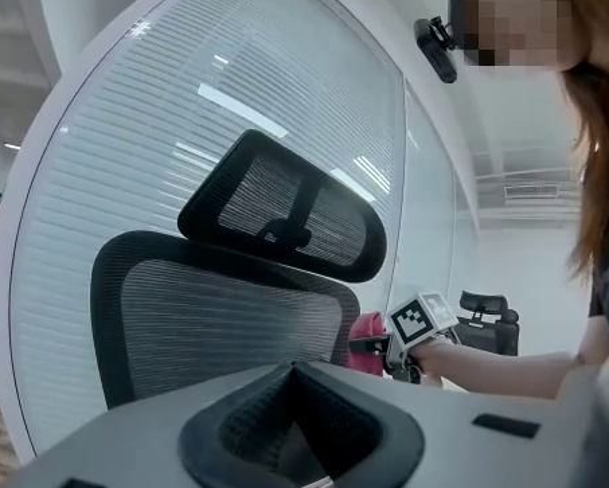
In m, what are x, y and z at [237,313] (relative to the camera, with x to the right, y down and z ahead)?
(-0.111, 0.116, 0.312)

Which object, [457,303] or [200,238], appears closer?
[200,238]

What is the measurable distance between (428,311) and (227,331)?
1.028 feet

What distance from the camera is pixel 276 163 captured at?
258 millimetres

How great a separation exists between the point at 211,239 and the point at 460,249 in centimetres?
231.0

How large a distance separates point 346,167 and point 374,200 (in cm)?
18.4

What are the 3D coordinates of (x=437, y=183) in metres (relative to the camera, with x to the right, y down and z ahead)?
(0.941, -0.435, 1.292)

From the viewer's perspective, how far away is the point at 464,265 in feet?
6.596

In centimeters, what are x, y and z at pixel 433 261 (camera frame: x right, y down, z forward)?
(82.6, 10.2, 118.9)

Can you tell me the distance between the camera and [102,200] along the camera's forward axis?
24.3 cm

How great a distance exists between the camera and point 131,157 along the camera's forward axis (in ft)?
0.897

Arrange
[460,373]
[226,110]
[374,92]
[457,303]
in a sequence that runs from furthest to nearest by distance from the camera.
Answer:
1. [457,303]
2. [374,92]
3. [226,110]
4. [460,373]

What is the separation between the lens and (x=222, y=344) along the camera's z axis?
0.286 m

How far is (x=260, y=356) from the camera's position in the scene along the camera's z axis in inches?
12.80

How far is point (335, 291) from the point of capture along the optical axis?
1.521ft

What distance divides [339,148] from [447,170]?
4.827 feet

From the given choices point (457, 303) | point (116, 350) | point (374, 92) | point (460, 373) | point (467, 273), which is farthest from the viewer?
point (467, 273)

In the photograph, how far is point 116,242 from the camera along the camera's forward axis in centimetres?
19.6

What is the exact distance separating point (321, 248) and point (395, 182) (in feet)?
2.288

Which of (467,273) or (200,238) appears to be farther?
(467,273)

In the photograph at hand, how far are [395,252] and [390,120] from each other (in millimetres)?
653

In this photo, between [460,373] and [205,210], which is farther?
[460,373]

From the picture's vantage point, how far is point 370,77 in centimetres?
82.4
